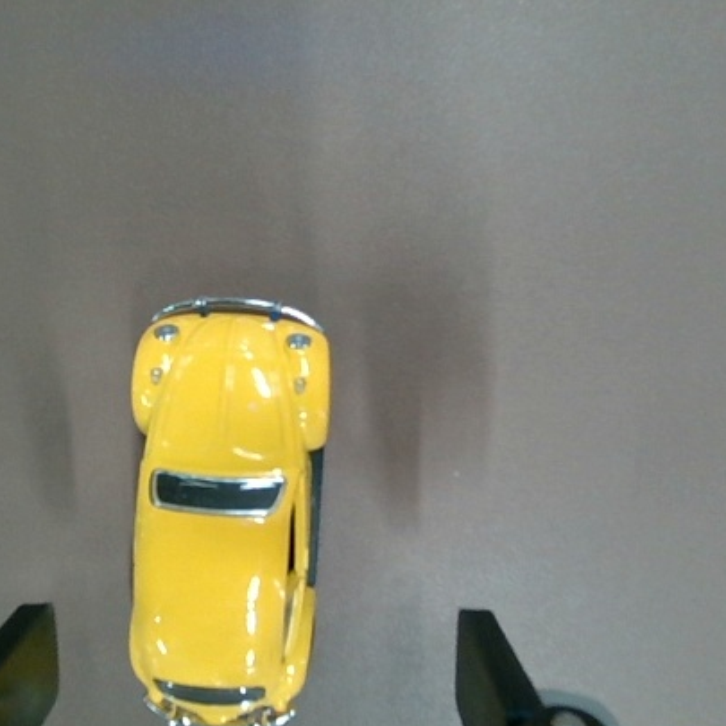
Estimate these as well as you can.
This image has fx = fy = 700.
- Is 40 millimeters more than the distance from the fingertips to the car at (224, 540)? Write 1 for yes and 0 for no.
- 1
